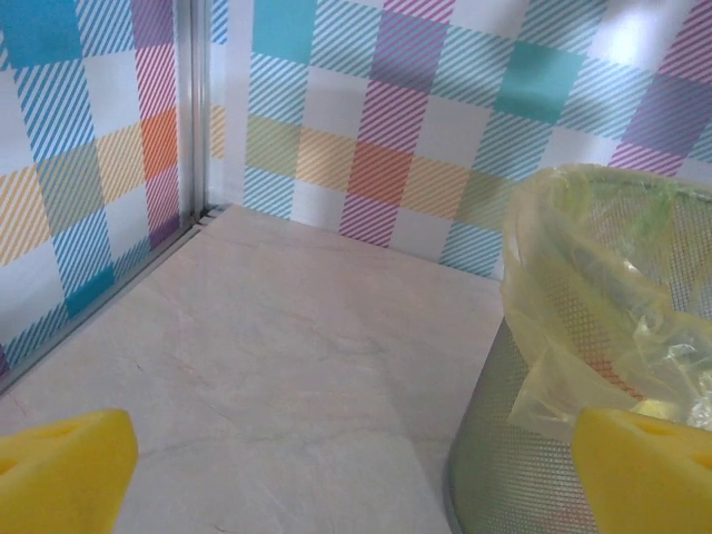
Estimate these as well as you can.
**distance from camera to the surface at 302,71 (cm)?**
62.4 centimeters

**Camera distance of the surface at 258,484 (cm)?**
37.2 centimeters

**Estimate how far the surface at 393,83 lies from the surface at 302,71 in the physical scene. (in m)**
0.133 meters

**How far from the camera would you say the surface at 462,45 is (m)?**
0.563 meters

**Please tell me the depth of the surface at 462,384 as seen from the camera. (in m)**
0.513 meters

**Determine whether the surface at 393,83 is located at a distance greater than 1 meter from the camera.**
no

